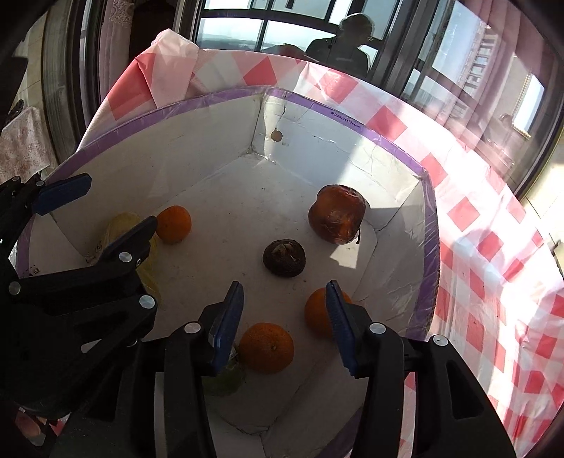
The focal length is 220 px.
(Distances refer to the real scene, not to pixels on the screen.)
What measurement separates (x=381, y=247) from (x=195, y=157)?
251 mm

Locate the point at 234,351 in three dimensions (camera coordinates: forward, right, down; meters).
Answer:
(0.140, -0.036, 0.085)

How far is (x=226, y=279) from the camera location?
0.656ft

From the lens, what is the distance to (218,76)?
7.73 inches

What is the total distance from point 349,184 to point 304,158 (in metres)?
0.074

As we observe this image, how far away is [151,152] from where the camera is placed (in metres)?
0.180

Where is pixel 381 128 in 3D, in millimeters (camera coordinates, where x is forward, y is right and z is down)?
(316, 169, -182)

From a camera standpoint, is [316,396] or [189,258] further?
[189,258]

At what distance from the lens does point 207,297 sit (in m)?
0.184

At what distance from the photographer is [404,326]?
10.2cm

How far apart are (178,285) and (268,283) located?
87mm

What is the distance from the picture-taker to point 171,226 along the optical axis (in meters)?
0.189

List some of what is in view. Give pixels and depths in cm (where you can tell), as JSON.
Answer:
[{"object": "red-and-white checked tablecloth", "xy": [494, 282]}, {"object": "box", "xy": [353, 123], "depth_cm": 23.7}]

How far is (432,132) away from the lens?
0.889 ft

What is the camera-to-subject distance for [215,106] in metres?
0.211

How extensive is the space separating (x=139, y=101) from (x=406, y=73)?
45.2 centimetres

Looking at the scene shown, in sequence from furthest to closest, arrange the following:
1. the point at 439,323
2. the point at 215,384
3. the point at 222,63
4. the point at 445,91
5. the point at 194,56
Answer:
the point at 445,91 > the point at 439,323 > the point at 222,63 > the point at 194,56 > the point at 215,384
